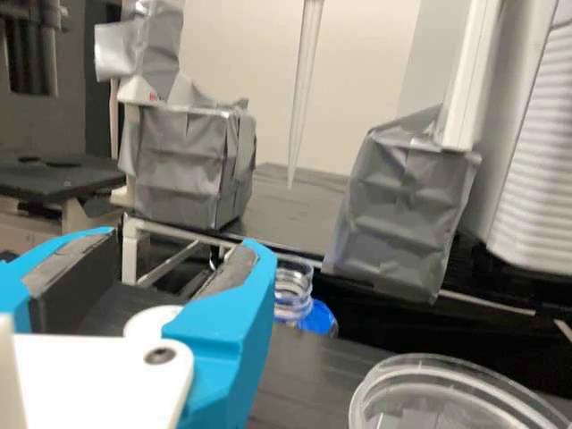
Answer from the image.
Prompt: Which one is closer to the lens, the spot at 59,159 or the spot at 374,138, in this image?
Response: spot at 374,138

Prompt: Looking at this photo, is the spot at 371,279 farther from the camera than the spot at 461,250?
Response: No.

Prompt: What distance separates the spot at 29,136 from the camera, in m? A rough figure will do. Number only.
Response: 0.87

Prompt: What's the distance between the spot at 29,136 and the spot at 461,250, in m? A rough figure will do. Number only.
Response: 0.90

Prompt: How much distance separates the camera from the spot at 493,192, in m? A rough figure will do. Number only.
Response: 0.31

